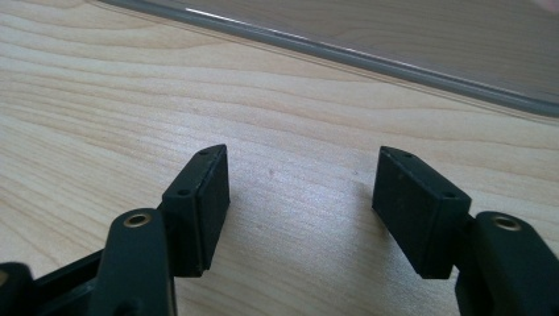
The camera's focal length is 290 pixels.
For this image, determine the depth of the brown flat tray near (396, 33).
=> In this image, the depth of the brown flat tray near (396, 33) is roughly 157 millimeters.
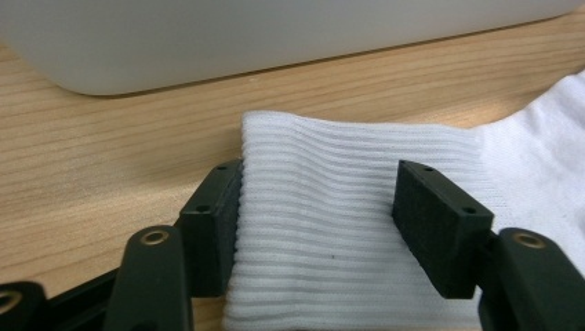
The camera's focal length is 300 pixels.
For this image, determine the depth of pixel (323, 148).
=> In this image, the depth of pixel (323, 148) is roughly 147 millimeters.
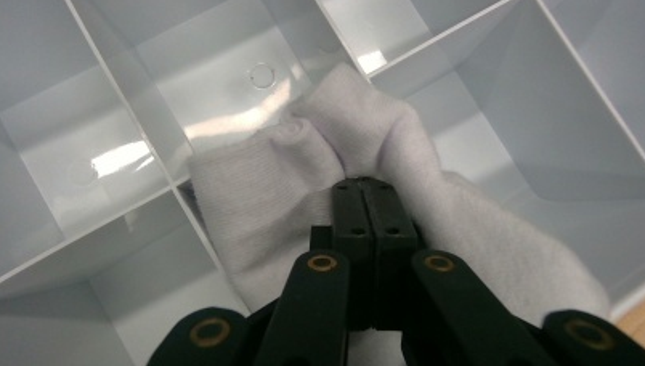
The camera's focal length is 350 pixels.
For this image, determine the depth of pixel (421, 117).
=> In this image, the depth of pixel (421, 117) is roughly 244 millimeters.
